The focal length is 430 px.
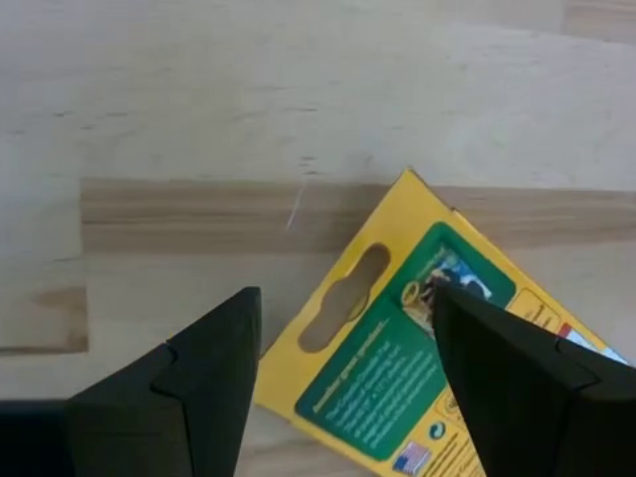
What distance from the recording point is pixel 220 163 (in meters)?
0.109

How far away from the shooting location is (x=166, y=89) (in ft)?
0.338

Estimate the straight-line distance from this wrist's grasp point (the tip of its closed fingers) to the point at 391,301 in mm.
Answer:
10

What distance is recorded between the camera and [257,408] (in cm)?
12.3

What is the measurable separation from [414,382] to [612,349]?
8.0 cm

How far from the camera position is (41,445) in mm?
36

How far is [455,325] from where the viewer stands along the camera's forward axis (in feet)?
0.333

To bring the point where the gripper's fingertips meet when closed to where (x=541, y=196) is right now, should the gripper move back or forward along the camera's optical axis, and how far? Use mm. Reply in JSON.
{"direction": "forward", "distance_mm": 22}

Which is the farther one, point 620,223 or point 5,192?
point 620,223

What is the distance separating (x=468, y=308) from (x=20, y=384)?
0.363ft

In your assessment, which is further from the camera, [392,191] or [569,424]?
[392,191]

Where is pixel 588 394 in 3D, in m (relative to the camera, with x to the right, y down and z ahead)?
(0.038, 0.022, 0.060)

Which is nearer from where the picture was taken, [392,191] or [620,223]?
[392,191]

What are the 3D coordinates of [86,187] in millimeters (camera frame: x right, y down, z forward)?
(-55, -12, 103)

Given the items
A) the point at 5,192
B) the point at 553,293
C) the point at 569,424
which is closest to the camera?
the point at 569,424

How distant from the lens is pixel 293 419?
0.373 ft

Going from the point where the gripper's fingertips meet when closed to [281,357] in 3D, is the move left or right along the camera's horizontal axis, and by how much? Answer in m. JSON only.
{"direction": "left", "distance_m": 0.020}

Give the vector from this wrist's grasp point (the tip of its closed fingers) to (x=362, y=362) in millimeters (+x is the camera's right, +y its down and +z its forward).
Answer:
(1, 14, 6)

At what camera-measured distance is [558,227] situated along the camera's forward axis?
0.440 feet

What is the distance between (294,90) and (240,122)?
0.052ft

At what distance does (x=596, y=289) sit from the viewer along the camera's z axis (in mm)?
142

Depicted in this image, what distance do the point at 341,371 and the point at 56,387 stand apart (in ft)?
0.240

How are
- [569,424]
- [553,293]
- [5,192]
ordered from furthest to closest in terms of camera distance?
[553,293]
[5,192]
[569,424]

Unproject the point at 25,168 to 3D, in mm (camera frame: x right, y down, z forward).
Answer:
(-68, -16, 99)

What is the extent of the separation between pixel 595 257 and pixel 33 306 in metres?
0.164

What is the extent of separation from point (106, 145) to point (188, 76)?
0.025 metres

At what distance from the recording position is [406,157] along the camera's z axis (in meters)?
0.119
